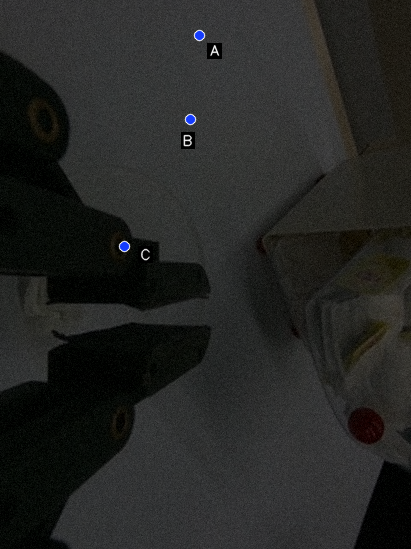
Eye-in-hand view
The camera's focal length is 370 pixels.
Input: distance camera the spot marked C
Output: 2.8 inches
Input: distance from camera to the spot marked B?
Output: 10.5 inches
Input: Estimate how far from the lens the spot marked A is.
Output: 10.7 inches
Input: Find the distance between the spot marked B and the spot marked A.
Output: 2.5 inches
